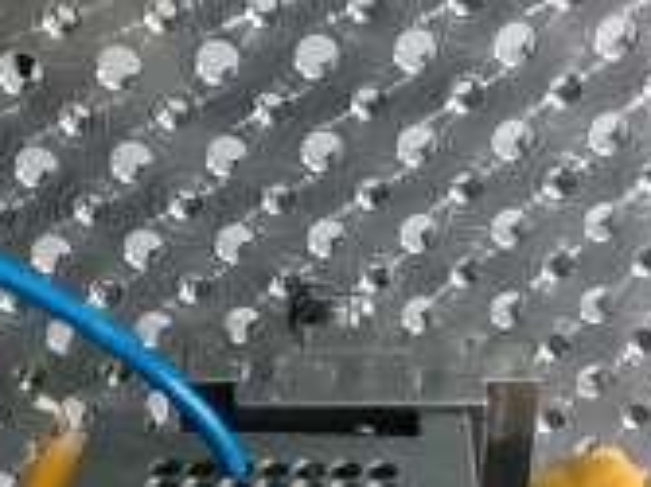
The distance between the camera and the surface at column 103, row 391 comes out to 10.6in.
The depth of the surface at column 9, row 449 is 10.8in.
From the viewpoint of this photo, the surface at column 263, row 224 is 10.0in away.
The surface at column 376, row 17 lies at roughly 9.3in from the camera.
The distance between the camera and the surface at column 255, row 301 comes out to 10.3in.
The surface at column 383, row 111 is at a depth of 9.6in.
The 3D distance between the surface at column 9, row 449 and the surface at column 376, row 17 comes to 5.2in.
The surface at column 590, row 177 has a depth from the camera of 9.9in.
